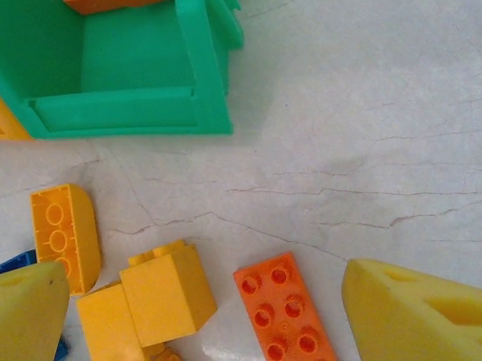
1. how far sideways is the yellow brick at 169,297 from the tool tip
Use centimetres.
1.6 cm to the left.
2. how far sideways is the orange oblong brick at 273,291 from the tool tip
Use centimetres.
3.5 cm to the right.
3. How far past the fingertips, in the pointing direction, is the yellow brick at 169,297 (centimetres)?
Approximately 5.3 cm.
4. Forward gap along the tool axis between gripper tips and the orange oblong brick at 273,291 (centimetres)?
Approximately 5.8 cm.
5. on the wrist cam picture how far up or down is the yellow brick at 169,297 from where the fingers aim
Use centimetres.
6.8 cm down.
